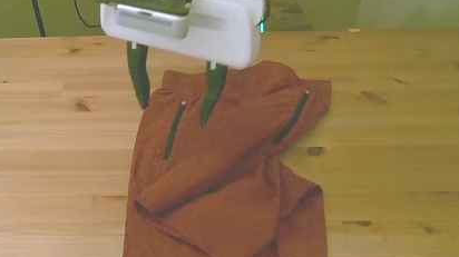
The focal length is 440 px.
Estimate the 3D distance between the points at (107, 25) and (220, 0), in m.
0.16
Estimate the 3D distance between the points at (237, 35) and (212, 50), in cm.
3.8
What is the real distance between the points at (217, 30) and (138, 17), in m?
0.10
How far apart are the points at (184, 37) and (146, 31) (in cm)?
5.1
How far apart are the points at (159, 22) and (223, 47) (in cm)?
8.3
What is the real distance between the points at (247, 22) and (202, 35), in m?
0.06
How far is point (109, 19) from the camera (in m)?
0.55
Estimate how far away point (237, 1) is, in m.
0.47
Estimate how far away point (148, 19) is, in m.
0.53
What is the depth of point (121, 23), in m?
0.55
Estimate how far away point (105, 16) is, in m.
0.55
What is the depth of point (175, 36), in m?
0.52
